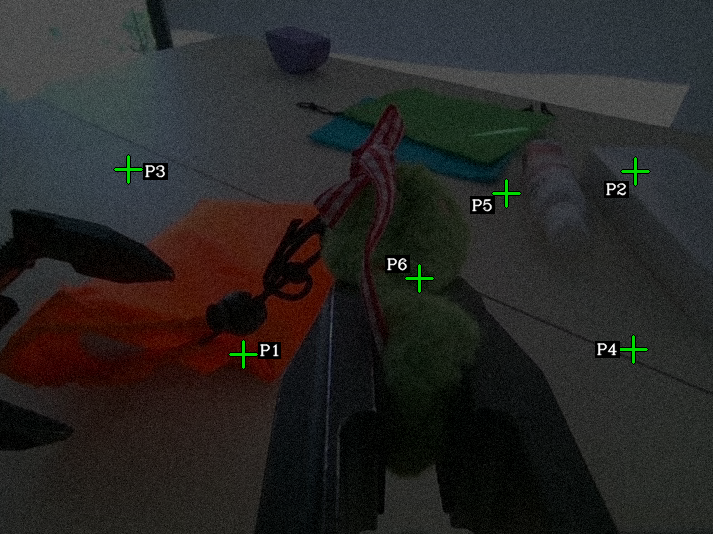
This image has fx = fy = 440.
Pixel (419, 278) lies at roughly 7.6 cm from the camera.
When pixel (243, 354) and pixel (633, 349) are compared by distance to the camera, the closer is pixel (243, 354).
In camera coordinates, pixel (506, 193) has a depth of 39.3 cm.
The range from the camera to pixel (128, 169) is 42.7 cm.
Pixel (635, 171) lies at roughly 35.3 cm from the camera.
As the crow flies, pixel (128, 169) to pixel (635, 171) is 44.7 cm.
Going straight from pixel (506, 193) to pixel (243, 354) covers 27.9 cm.
